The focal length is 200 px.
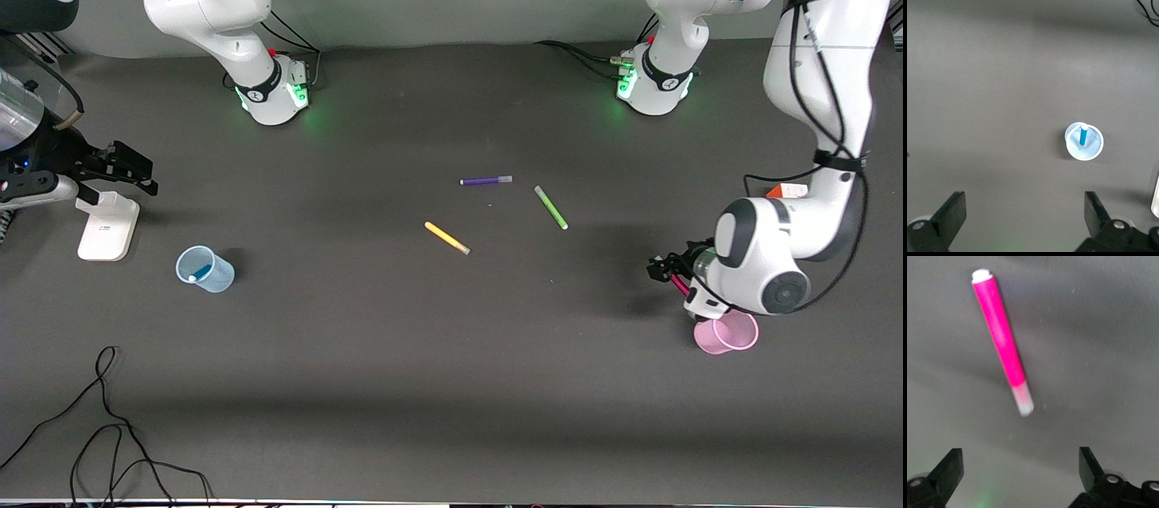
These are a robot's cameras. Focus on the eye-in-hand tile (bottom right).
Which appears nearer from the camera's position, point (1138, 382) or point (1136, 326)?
point (1136, 326)

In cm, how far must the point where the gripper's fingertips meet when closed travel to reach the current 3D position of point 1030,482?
16.5

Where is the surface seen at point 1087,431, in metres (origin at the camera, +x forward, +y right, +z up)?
(0.222, 0.060, -0.055)

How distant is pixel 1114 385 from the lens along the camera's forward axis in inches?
7.22

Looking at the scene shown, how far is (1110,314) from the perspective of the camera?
14.9 cm

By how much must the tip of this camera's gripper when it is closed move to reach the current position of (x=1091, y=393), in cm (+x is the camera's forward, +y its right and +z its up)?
(2.9, 6.5, 5.3)

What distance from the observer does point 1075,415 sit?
0.692ft

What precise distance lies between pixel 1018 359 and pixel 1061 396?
0.056 m

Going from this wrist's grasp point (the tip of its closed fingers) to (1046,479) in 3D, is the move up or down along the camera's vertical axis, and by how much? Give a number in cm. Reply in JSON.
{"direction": "down", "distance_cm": 7.8}

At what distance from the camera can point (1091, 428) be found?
8.61 inches

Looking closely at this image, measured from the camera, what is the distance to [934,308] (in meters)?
0.168

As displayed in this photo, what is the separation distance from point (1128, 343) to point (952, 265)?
5.68 inches

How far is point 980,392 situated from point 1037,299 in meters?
0.112

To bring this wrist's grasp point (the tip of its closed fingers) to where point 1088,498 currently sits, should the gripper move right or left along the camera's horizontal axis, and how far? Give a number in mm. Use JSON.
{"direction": "right", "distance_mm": 32}

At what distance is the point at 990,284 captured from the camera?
0.144 metres

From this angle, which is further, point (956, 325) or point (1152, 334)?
point (956, 325)

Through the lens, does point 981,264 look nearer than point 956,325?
Yes

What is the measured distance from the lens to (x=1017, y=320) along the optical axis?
16.3 centimetres

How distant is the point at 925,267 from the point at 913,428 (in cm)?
20.6

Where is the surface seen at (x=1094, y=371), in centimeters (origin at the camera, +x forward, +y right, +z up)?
(17.8, 5.4, 0.9)

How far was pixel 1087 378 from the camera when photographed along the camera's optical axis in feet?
0.601

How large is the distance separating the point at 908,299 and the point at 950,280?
44 millimetres

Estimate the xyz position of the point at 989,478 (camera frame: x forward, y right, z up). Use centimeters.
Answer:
(31.5, -6.8, -15.0)

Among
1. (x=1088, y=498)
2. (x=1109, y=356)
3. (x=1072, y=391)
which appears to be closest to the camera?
(x=1088, y=498)

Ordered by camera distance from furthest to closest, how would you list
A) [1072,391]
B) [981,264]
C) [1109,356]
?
[1072,391], [1109,356], [981,264]

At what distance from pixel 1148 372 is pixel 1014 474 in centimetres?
22.7

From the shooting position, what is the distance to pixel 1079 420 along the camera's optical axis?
215mm
